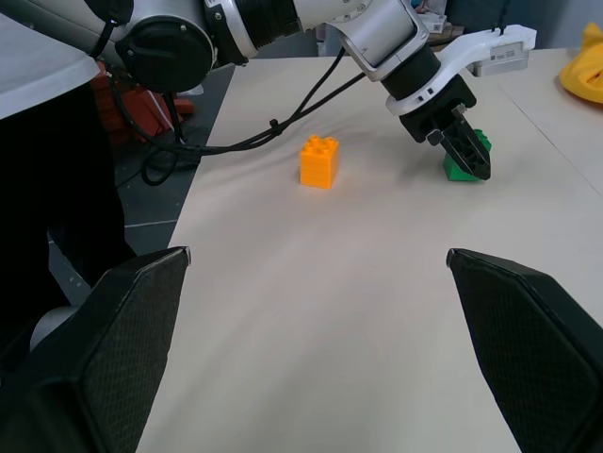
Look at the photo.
closer to camera (point (220, 31) vs point (471, 180)): point (220, 31)
more distant: the gripped green cube at (456, 174) or point (276, 144): point (276, 144)
foreground pick, the orange-yellow cube at (320, 162) vs point (405, 18): point (405, 18)
